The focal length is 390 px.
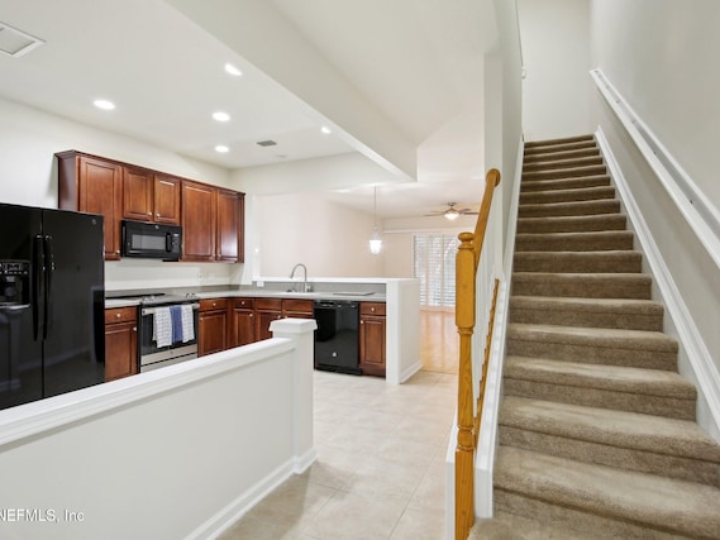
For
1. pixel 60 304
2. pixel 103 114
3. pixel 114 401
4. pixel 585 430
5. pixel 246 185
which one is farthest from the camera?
pixel 246 185

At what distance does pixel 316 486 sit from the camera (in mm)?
2261

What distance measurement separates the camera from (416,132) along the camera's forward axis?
443 centimetres

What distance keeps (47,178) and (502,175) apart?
13.5 feet

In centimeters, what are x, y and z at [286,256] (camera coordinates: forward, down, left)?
(729, -26, 138)

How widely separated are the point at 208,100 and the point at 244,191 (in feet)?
8.12

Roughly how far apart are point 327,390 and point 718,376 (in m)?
3.14

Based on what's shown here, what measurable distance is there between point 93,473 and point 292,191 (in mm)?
4474

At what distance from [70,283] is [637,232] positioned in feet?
14.4

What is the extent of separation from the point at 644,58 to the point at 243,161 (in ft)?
14.5

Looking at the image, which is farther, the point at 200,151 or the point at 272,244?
the point at 272,244

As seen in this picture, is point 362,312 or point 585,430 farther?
point 362,312

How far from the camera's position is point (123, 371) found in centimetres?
382

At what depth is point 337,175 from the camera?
515cm

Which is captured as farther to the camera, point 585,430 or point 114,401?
point 585,430

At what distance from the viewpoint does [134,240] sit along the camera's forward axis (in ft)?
13.6

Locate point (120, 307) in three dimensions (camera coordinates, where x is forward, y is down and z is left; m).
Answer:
(3.79, 0.37, 2.36)

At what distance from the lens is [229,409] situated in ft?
6.37

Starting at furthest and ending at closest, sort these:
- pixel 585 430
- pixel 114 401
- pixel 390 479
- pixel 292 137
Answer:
pixel 292 137 → pixel 390 479 → pixel 585 430 → pixel 114 401

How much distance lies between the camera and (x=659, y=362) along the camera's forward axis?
2.15 m

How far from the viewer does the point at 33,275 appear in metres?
2.81

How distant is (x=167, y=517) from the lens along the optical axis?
1.61 meters

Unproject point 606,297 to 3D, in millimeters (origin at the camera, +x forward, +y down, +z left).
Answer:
(2721, 189, -1677)
